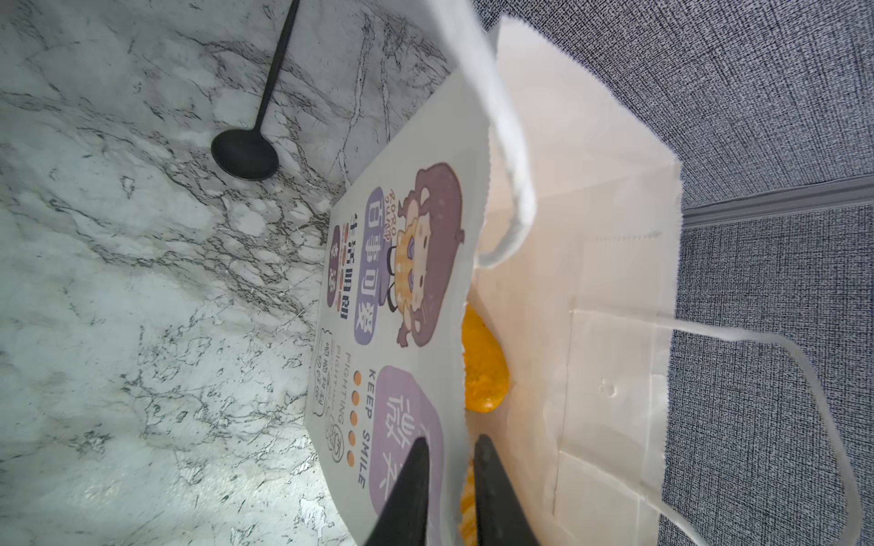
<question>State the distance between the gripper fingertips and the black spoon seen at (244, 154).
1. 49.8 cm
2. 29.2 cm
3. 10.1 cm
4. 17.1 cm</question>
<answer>2</answer>
